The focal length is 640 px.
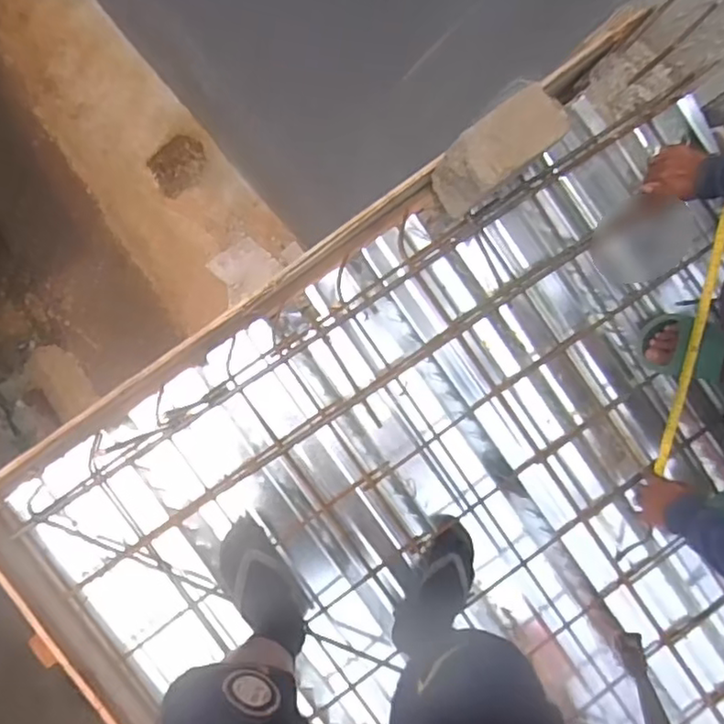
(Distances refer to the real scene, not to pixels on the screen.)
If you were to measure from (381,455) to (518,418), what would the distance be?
27.3 centimetres

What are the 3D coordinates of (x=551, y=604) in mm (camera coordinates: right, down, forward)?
(375, 480, 1271)

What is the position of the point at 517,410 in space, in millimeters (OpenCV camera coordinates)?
(297, 92, 1227)

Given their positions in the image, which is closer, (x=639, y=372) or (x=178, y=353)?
(x=178, y=353)

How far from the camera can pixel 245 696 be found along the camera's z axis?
0.663 m

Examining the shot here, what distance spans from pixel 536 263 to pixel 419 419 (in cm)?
38.1

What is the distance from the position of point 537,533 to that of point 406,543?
0.272m

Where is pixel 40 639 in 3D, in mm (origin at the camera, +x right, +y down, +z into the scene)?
(-555, 479, 1108)

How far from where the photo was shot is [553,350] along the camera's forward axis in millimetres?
1261

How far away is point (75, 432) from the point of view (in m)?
1.164

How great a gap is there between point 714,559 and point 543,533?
32.0cm

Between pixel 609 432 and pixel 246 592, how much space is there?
763 millimetres

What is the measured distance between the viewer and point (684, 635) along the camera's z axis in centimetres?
126.5

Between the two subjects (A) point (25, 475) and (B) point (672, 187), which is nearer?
(A) point (25, 475)

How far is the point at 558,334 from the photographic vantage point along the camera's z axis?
4.134ft

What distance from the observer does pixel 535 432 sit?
123.4 centimetres

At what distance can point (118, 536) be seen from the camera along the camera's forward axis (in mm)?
1166

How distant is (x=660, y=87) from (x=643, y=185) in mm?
179

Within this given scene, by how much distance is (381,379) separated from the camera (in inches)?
47.16

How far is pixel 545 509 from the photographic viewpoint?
125.7cm

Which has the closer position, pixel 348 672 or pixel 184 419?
pixel 184 419
